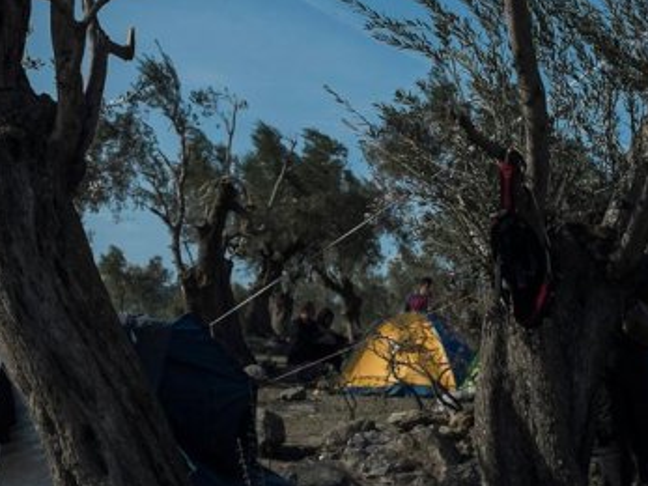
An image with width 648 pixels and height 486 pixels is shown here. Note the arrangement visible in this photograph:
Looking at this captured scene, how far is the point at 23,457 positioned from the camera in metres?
11.3

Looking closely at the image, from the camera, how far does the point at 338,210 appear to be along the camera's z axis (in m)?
38.7

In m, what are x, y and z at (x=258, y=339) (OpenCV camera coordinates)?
(-1.63, 2.40, 38.39)

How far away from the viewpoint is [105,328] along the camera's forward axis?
356 inches

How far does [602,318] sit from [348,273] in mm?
32692

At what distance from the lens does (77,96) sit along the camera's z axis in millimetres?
9224

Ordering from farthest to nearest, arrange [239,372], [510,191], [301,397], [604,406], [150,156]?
[150,156] > [301,397] > [239,372] > [604,406] > [510,191]

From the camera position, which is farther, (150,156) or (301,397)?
(150,156)

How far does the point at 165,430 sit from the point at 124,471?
562 mm

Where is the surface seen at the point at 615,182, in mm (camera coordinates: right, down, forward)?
(1878, -390, 9962)

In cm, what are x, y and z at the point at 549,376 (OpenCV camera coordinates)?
(127, 75, 864)

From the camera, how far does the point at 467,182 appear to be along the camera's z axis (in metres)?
9.55

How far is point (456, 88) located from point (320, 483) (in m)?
4.21

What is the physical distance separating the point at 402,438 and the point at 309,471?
1.87m

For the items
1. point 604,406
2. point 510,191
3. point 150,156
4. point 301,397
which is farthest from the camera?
point 150,156

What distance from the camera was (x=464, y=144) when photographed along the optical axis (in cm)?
959

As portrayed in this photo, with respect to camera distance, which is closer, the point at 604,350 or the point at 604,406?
the point at 604,350

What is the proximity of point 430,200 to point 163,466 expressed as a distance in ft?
7.99

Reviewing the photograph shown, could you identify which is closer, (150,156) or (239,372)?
(239,372)

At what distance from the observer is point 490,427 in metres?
8.67

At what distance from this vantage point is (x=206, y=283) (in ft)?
99.5

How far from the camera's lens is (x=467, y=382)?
20483 millimetres

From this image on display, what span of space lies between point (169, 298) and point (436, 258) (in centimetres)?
4695
